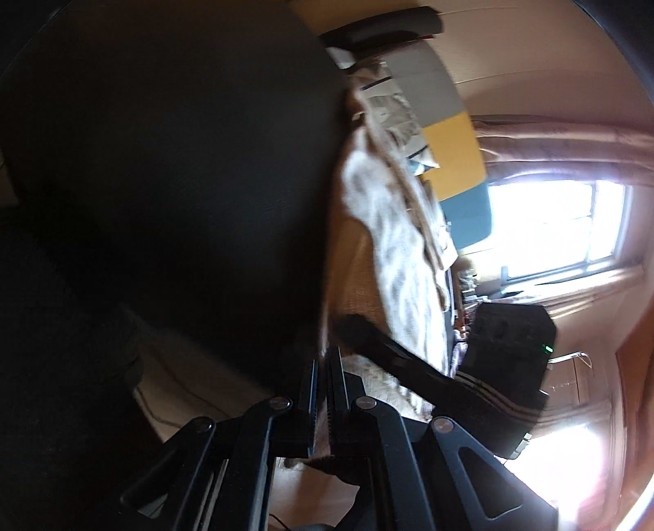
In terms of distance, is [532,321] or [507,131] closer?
[532,321]

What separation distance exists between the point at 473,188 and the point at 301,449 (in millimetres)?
1364

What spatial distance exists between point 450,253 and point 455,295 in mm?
482

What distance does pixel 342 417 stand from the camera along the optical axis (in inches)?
3.01

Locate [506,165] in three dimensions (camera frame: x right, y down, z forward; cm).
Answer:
(98.7, -63.8, 96.2)

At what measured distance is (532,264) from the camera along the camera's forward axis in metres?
1.59

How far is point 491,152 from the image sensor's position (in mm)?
971

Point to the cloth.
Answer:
[392, 229]

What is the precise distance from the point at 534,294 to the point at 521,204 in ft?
2.99

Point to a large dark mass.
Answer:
(163, 164)

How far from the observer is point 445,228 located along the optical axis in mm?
1117

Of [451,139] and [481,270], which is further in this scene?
[481,270]

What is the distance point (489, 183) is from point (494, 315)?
1.36 meters

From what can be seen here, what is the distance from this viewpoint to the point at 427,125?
0.85 metres

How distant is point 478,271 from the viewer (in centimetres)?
172.9

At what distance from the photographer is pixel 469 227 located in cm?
120.5

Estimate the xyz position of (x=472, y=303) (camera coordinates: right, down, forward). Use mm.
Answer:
(1085, 133, 1573)

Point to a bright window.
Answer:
(552, 229)

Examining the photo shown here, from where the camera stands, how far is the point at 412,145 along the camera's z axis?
0.84 m

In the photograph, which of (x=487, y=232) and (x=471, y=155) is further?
(x=487, y=232)
